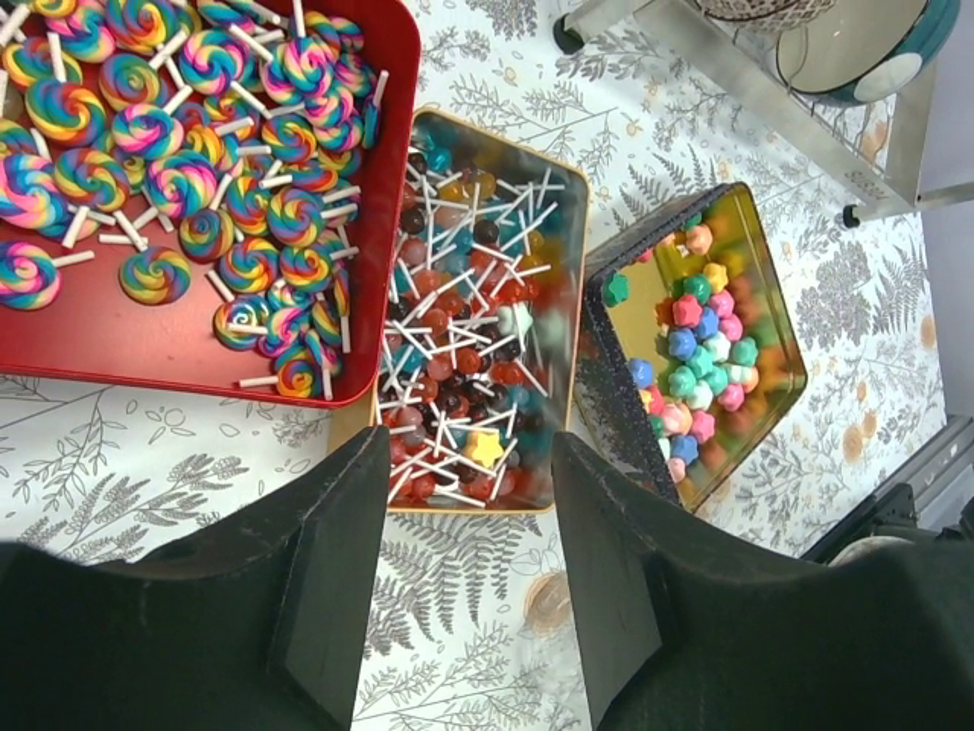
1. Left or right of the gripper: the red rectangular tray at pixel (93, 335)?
left
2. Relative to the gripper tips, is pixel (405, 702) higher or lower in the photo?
lower
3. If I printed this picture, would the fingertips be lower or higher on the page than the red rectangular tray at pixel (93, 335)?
lower
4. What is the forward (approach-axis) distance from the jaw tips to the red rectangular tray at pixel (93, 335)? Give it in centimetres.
8.5 cm
